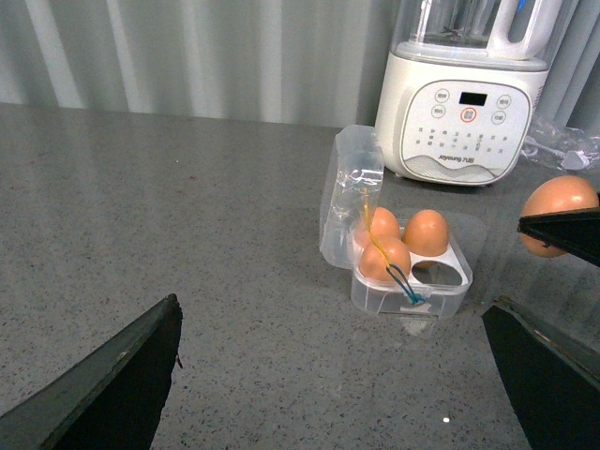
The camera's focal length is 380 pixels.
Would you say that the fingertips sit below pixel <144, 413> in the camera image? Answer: No.
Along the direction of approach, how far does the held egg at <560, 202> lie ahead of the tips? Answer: 5.5 inches.
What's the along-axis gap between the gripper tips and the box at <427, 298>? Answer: 6.1 inches.
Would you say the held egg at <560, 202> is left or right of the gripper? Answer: Right.
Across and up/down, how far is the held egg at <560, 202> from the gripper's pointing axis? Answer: 6.3 inches to the right and 1.4 inches down.
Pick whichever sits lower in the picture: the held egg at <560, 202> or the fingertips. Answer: The fingertips.
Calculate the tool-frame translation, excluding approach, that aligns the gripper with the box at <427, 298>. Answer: 3.7 inches to the right and 5.1 inches down.
